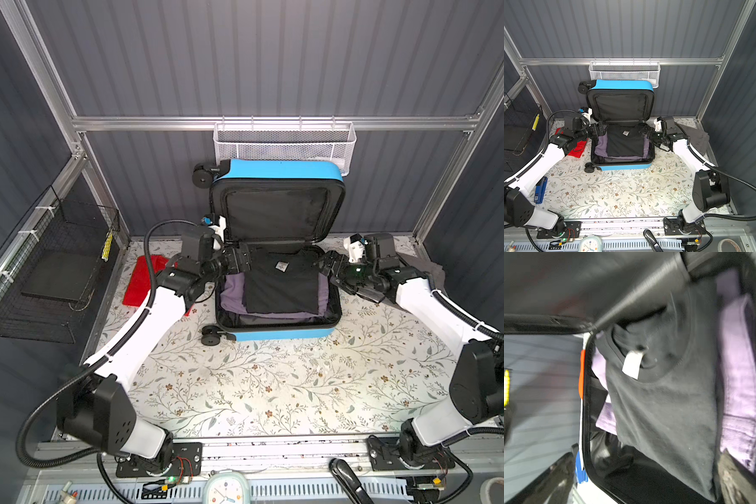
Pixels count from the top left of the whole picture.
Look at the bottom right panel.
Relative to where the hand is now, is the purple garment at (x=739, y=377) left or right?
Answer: right
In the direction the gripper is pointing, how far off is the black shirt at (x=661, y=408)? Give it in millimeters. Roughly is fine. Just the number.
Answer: 100
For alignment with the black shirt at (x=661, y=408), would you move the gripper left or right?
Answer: right
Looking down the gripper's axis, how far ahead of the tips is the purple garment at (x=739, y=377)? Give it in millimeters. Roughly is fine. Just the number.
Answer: 66
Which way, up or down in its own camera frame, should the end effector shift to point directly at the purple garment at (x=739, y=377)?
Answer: up
